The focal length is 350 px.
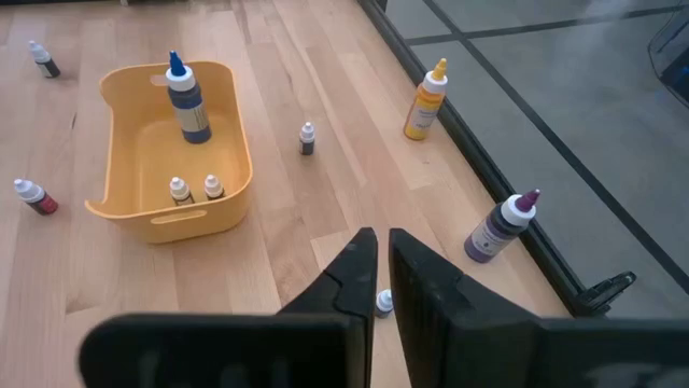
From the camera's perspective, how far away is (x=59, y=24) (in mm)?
547

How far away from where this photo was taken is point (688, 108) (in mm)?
2021

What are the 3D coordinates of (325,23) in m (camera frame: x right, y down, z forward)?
(-0.031, -0.312, 0.639)

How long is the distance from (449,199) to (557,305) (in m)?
0.162

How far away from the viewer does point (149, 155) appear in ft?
1.378

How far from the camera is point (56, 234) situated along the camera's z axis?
0.354 metres

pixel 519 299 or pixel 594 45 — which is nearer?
pixel 519 299

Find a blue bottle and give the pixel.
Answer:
(185, 97)

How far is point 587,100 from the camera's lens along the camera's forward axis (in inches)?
77.56

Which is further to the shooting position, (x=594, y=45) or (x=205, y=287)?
(x=594, y=45)

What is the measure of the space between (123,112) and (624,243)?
1777 millimetres

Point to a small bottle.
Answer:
(383, 302)

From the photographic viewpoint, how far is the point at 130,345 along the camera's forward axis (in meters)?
0.036

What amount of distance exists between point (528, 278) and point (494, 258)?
4.1 centimetres

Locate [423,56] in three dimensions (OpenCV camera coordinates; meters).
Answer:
(0.476, -0.802, 2.048)

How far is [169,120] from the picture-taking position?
44.7cm

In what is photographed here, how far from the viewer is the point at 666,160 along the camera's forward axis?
5.754 ft

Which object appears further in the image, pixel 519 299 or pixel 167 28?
pixel 167 28

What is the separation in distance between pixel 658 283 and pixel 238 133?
167.9cm
